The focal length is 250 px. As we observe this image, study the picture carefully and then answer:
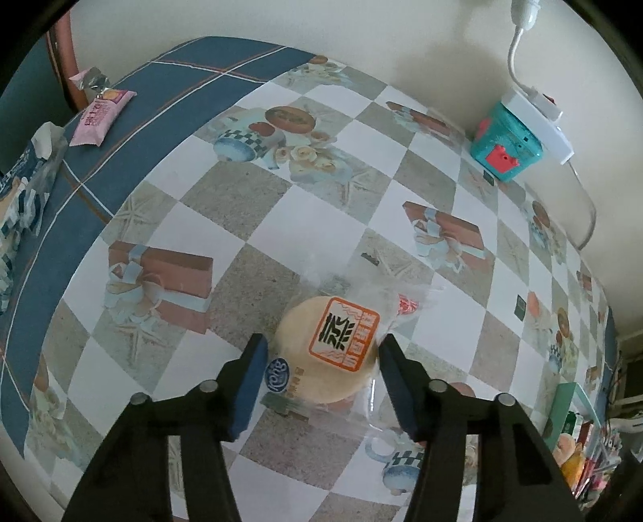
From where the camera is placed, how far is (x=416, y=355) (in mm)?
160

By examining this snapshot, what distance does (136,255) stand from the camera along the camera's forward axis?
140 millimetres

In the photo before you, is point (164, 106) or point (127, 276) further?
point (164, 106)

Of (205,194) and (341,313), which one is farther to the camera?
(205,194)

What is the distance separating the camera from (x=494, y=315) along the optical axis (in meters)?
0.185

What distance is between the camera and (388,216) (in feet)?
0.624

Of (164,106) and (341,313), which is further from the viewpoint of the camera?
(164,106)

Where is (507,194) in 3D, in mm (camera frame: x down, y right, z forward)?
(-113, 255, 253)

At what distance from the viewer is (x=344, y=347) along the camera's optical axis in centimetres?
10.9

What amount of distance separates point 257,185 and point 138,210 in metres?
0.099

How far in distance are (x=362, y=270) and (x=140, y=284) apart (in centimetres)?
15.6

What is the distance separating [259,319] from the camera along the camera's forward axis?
0.147 metres

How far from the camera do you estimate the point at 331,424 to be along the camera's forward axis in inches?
5.31

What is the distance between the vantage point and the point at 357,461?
129 mm

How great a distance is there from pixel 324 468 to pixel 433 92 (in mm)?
445

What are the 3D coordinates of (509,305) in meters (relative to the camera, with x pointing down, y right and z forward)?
(0.029, 0.188, 0.193)

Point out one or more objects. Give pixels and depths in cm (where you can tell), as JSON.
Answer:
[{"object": "pink snack packet", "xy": [101, 117]}, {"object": "table", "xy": [281, 225], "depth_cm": 16.9}, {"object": "round pale cake", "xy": [322, 361], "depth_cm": 10.9}]

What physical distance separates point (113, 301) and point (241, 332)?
0.098 metres
